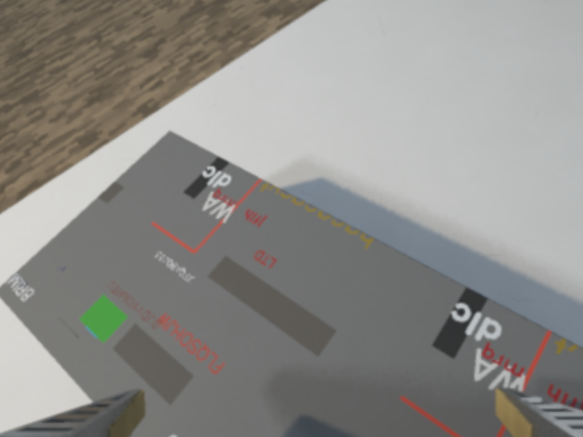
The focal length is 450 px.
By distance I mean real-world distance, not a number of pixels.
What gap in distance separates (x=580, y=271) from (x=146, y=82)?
2031 millimetres

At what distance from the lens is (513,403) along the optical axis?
0.122 m

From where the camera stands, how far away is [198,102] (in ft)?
1.284

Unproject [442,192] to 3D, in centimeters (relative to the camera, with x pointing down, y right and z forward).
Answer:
(-1.7, 9.8, 28.4)

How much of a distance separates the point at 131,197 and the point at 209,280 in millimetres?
72

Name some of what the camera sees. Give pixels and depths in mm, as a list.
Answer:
- box (296, 345): 174 mm

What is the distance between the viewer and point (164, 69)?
2.020m

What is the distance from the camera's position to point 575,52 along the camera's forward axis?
0.322 metres

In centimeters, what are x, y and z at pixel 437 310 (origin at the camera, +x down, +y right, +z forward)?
(3.5, 5.5, 16.8)

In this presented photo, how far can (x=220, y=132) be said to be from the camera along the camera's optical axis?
364 mm

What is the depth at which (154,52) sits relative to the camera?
211.5 cm

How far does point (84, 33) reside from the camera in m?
2.361

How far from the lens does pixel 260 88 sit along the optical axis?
1.256 feet
